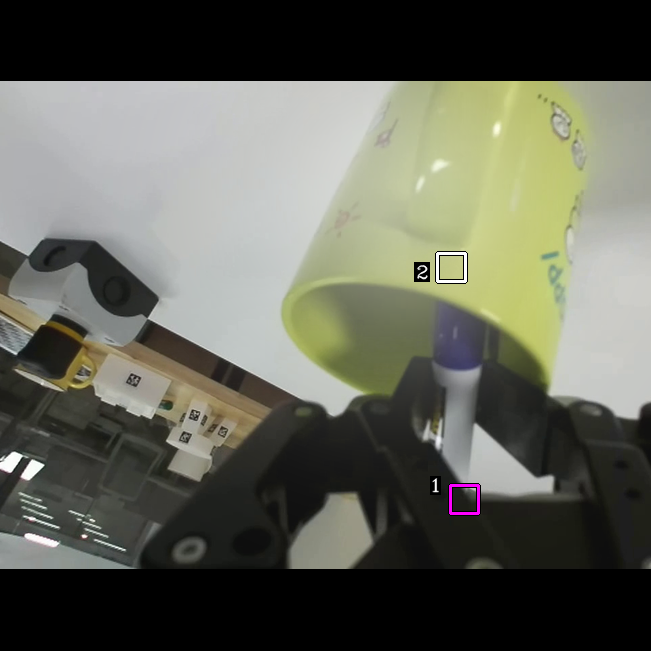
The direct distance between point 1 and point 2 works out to 5.5 centimetres.
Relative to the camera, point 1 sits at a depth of 8.4 centimetres.
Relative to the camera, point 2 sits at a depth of 11.7 centimetres.
